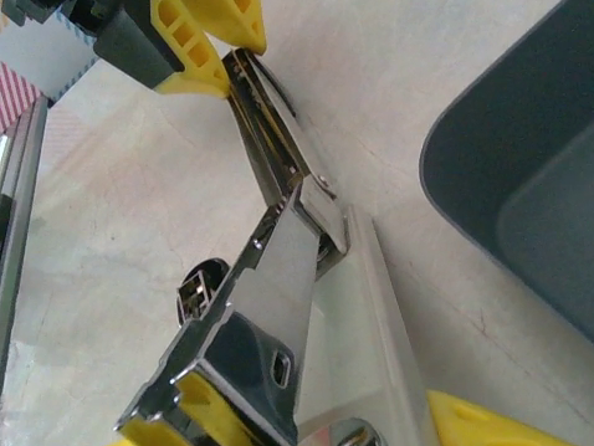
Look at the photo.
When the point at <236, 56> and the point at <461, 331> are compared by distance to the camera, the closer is the point at <461, 331>.
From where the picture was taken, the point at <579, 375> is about 11.9 cm away.
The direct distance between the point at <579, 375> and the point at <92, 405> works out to 21.5 cm.
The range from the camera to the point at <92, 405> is 23.8 cm.
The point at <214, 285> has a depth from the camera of 18.5 cm.
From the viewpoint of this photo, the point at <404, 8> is 25.3 cm away.
